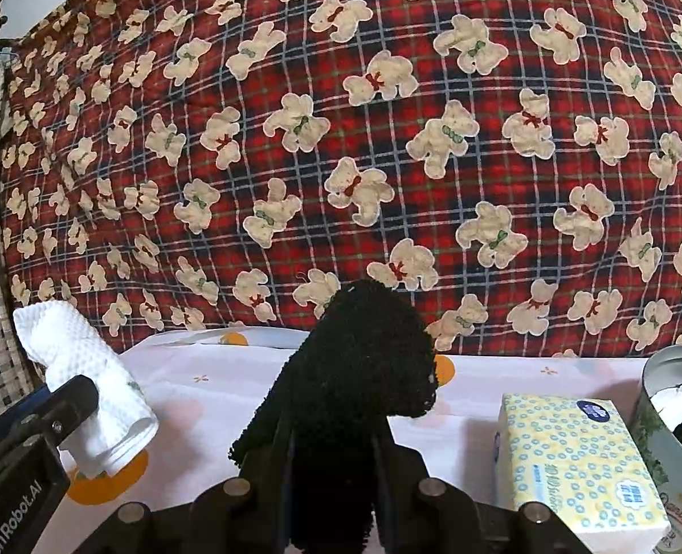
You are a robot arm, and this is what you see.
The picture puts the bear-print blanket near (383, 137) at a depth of 34cm.
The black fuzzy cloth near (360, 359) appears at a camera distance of 11cm.
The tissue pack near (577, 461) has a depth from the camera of 13cm.
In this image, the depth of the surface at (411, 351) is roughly 12cm.
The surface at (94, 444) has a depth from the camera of 11cm.
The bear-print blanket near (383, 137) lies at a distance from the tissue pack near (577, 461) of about 32cm.
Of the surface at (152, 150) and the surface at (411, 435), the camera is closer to the surface at (411, 435).
